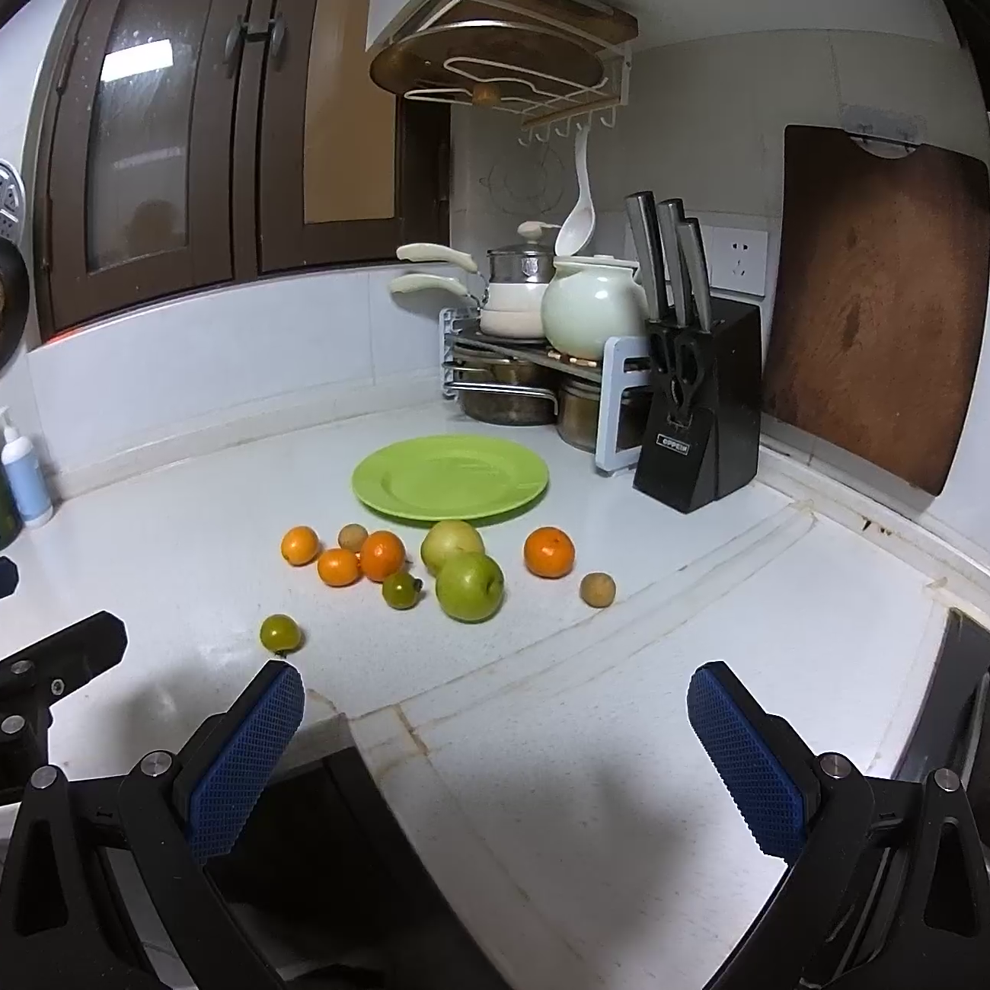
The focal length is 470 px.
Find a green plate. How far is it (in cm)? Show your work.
Pixel: (452, 476)
Edges: (352, 481), (547, 474)
Span in pixels = √((547 − 352)² + (481 − 474)²) = 195 px
Actual span ≈ 21.7 cm
Depth = focal length × actual span / span in pixels = 470 × 21.7 / 195 = 52.3 cm
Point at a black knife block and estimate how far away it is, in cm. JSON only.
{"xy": [698, 458], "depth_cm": 45.3}
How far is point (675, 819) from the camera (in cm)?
20.2
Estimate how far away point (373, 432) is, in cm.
68.6
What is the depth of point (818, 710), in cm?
25.2
